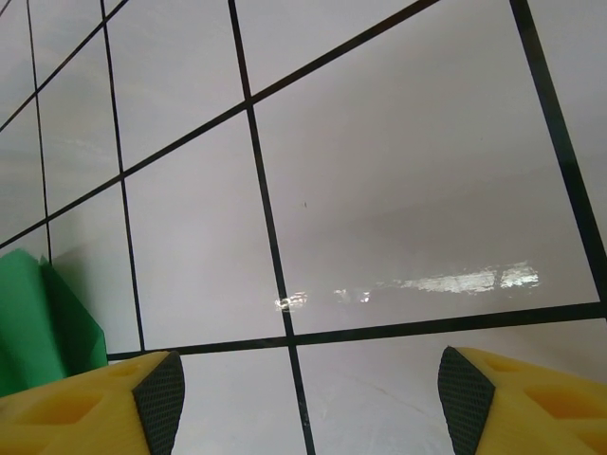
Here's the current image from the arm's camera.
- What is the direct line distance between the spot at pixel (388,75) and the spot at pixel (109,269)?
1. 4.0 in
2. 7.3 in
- 2
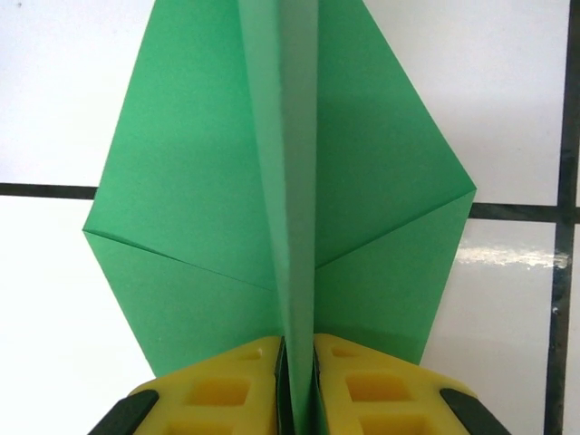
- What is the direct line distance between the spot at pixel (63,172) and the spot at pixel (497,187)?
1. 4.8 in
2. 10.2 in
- 1
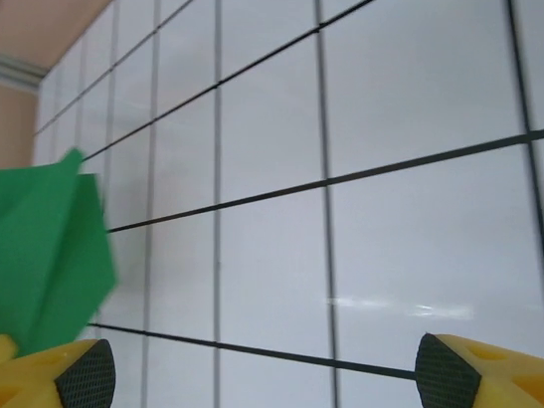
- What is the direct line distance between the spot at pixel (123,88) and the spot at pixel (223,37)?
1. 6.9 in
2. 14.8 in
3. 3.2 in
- 1
